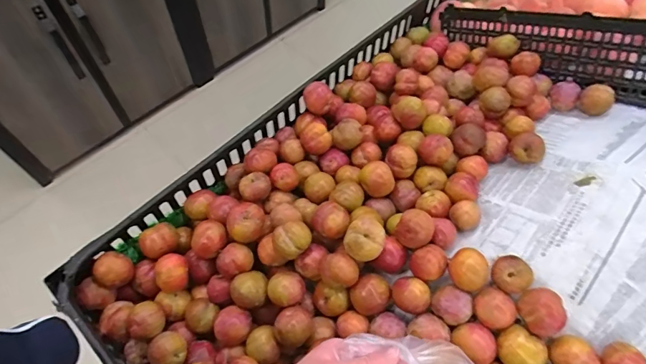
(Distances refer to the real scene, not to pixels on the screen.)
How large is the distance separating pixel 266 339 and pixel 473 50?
586mm

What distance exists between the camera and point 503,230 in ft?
1.69

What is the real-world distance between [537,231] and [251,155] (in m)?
0.39

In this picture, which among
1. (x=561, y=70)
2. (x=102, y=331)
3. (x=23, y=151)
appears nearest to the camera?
(x=102, y=331)

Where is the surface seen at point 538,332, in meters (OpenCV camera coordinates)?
(0.226, 0.158, 0.430)

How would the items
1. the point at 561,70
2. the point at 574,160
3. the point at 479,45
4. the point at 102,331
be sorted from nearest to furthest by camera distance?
the point at 102,331, the point at 574,160, the point at 561,70, the point at 479,45

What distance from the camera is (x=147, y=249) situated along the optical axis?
53.5 cm

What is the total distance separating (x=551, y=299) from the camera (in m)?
0.43

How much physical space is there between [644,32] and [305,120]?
0.49m

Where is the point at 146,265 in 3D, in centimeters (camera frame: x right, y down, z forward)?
(-23.0, 10.9, 53.4)

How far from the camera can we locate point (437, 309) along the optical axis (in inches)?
18.03

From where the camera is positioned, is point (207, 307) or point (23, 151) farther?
point (23, 151)

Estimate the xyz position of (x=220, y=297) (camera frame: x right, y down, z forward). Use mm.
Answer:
(-128, 144, 510)

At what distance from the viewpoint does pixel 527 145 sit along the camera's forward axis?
56.5 centimetres

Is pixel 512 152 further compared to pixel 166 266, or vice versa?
pixel 512 152

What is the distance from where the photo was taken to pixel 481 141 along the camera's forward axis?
583 mm

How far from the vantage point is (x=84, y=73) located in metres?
1.44

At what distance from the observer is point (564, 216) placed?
501 mm

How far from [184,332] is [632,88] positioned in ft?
2.34

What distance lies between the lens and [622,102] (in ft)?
2.02

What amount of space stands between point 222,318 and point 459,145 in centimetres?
39.1

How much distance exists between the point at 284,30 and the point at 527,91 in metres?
1.89
